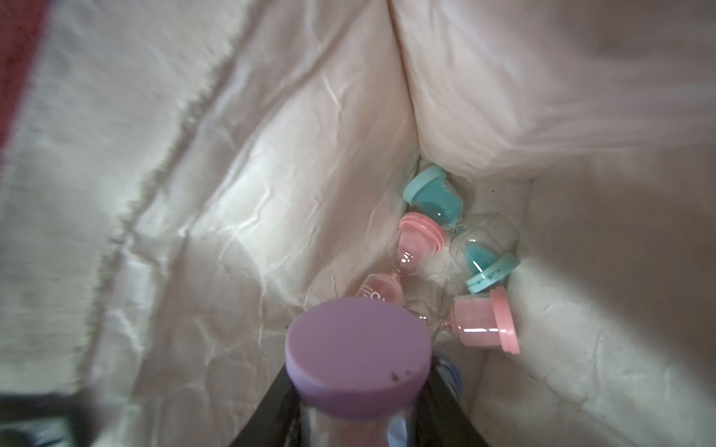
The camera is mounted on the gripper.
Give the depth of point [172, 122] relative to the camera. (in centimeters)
roughly 6.2 cm

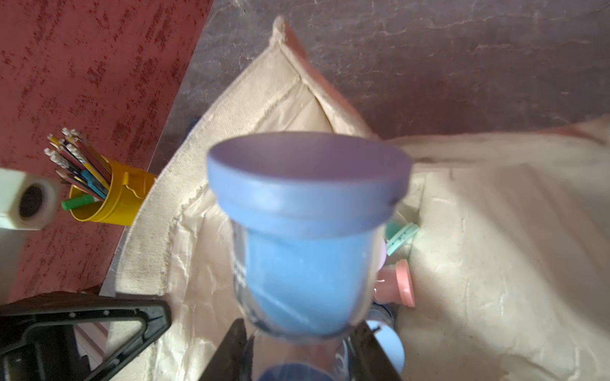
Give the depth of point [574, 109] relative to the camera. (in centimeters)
roughly 28.5 cm

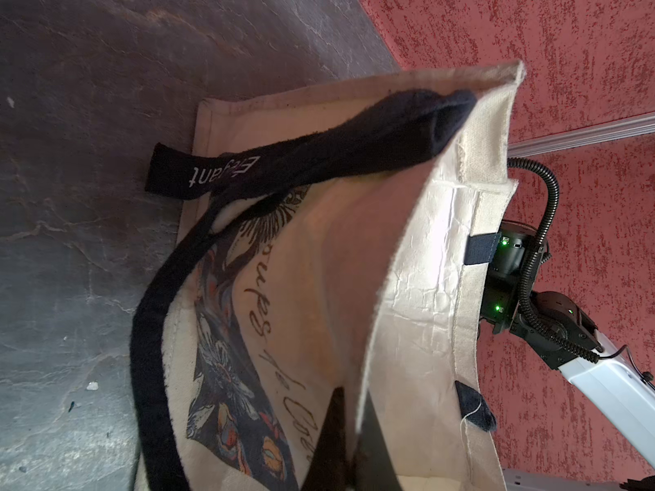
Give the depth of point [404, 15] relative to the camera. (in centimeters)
roughly 50.8 cm

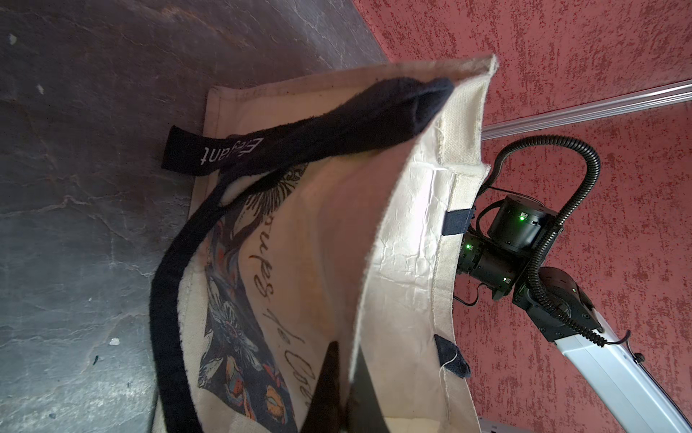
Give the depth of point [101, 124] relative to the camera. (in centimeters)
roughly 19.3 cm

